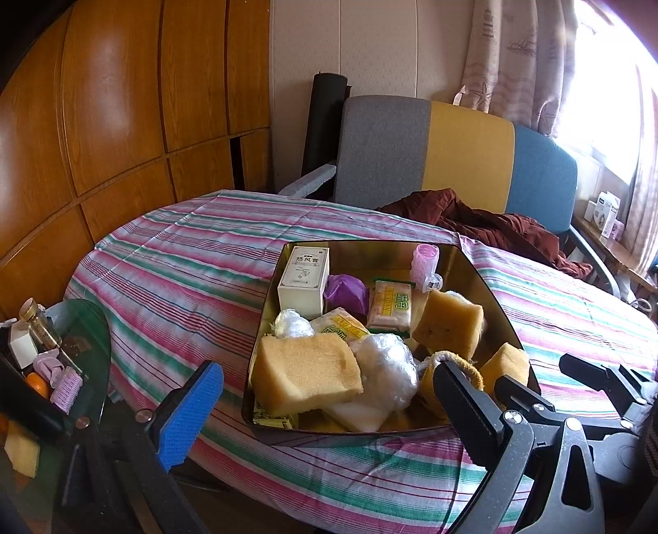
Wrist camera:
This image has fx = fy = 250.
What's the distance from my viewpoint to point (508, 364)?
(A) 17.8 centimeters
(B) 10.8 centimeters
(A) 17.8 centimeters
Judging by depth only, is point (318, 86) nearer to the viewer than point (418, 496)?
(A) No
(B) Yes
(A) No
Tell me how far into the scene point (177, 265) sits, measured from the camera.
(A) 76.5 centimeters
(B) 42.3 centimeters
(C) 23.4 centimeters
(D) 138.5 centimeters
(B) 42.3 centimeters
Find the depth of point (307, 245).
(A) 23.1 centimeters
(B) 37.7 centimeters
(B) 37.7 centimeters
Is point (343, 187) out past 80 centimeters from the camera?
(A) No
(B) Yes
(B) Yes
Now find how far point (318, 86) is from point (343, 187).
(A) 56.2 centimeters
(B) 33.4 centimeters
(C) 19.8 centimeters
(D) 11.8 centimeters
(A) 56.2 centimeters
